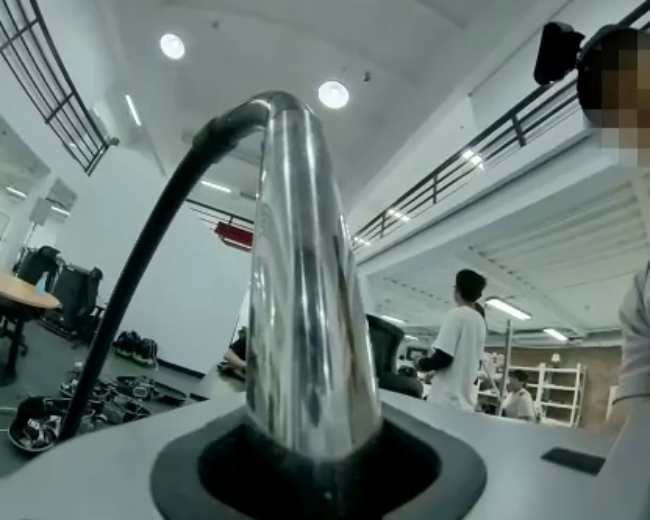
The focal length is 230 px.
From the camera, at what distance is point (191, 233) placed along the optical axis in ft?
12.908

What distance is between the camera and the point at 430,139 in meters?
3.947

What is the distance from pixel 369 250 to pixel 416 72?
10.761ft

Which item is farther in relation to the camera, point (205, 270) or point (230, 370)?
point (205, 270)

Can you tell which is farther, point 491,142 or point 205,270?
point 205,270

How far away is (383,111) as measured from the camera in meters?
4.317

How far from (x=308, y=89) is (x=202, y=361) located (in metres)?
5.587

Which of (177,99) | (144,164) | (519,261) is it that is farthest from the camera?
(177,99)

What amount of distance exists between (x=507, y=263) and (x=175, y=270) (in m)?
5.107

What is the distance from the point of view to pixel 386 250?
3.419 meters

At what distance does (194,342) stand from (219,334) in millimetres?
449

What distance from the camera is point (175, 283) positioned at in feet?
11.852

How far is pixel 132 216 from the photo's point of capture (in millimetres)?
3527

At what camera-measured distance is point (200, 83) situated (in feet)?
14.377

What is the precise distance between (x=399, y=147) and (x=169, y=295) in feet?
16.500

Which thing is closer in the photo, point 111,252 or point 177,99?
point 111,252

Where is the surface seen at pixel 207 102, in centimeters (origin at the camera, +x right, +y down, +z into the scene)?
(-287.1, -397.9, 491.2)

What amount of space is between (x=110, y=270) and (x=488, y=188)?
208.71 inches

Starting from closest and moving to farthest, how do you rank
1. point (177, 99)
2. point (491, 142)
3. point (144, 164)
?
point (491, 142), point (144, 164), point (177, 99)

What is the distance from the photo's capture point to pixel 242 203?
28.982ft

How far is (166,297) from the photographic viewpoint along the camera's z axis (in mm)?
3478

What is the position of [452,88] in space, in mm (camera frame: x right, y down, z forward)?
(1968, -2658, 2986)

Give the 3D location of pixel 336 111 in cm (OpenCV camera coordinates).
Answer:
(27.2, -318.5, 464.1)
